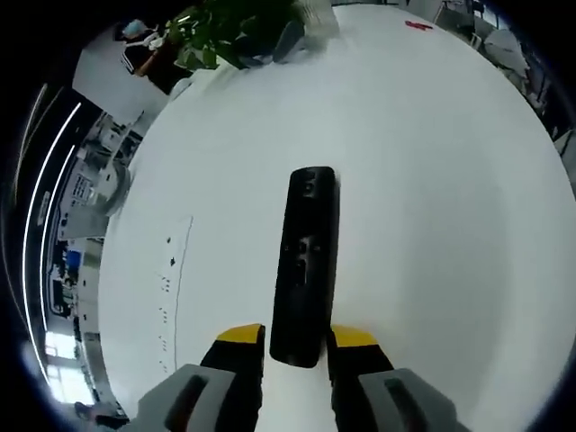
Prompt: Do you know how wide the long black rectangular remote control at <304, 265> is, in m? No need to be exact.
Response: It measures about 0.04 metres.

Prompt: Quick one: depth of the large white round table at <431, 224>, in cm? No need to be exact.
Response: The camera is 12 centimetres from the large white round table at <431, 224>.

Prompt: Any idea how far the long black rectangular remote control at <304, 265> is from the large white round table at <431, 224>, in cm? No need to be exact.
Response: Somewhere around 10 centimetres.

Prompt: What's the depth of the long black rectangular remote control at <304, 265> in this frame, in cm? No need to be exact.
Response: Somewhere near 13 centimetres.

